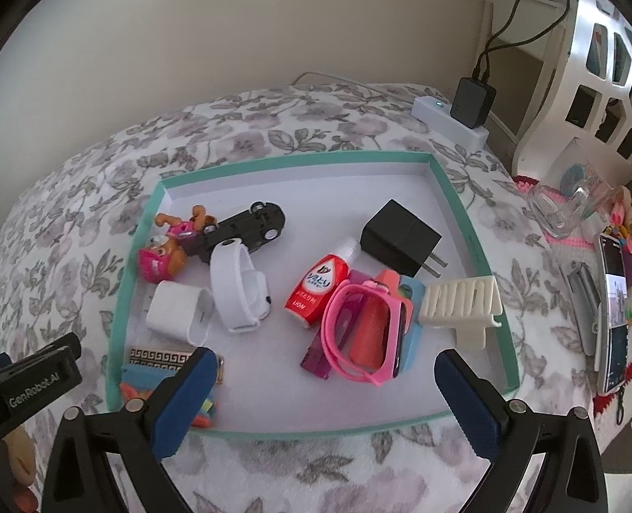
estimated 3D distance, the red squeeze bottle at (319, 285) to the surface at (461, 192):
20 cm
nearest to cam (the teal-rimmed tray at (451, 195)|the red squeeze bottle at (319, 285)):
the red squeeze bottle
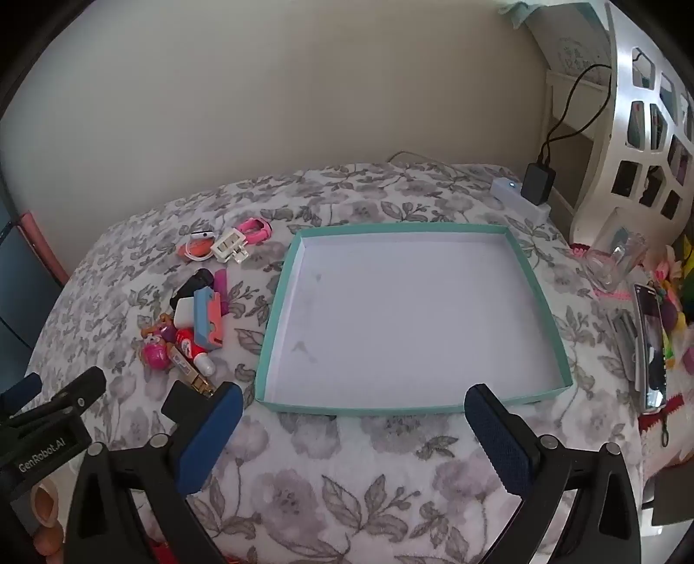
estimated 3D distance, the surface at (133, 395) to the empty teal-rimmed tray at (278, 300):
24 cm
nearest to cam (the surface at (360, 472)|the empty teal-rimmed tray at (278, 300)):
the surface at (360, 472)
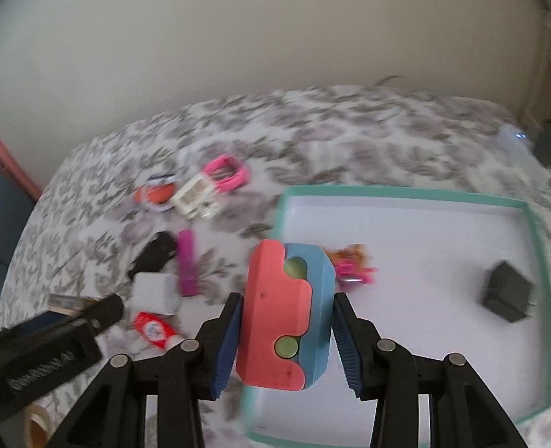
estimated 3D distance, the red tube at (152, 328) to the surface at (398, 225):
27 cm
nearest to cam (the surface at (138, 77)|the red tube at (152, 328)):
the red tube at (152, 328)
